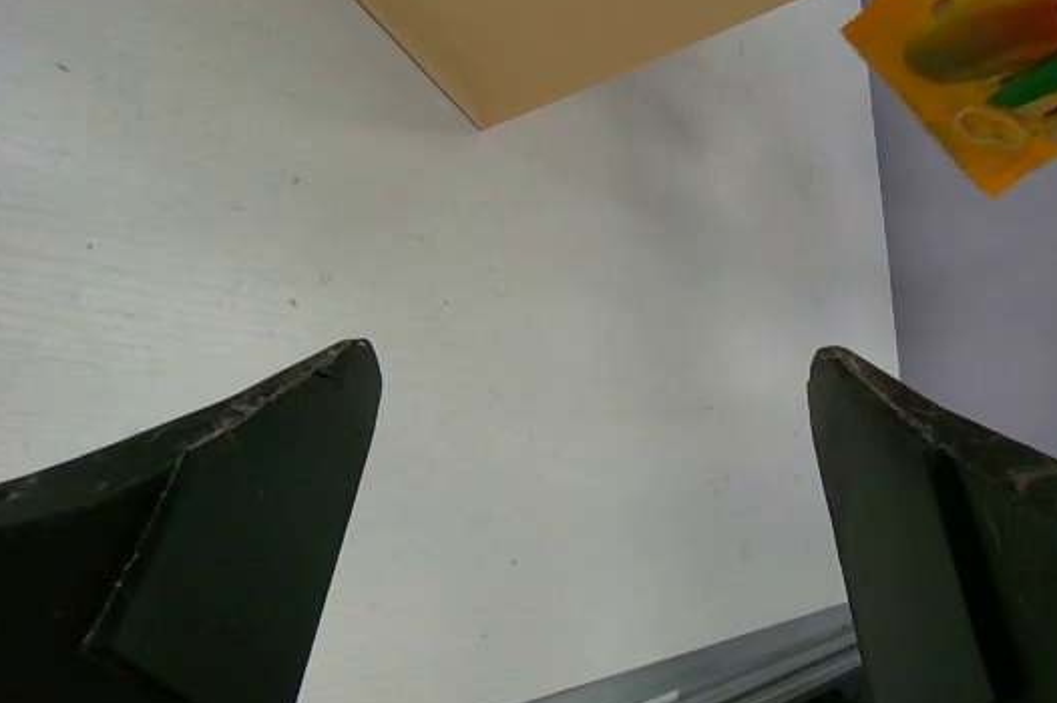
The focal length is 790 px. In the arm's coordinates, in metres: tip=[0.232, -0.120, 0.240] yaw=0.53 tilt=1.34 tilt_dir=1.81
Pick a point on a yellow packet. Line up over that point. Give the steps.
Yellow packet: at (1019, 29)
Going straight down, the gripper lands at: (131, 440)
Gap right in the picture ≈ 0.278 m
Gap up in the picture ≈ 0.209 m
Picture right, in the arm's axes = (cos(yaw), sin(yaw)) = (cos(0.53), sin(0.53)) = (0.863, 0.506)
Picture up, in the arm's axes = (-sin(yaw), cos(yaw)) = (-0.506, 0.863)
Move = gap right · picture right + gap up · picture up = 0.278 · (0.863, 0.506) + 0.209 · (-0.506, 0.863) = (0.134, 0.321) m
New position = tip + move = (0.232, -0.120) + (0.134, 0.321) = (0.366, 0.201) m
Length of the move = √(0.134² + 0.321²) = 0.348 m
Lined up before moving (within 0.02 m)? 0.348 ≥ 0.02, so no
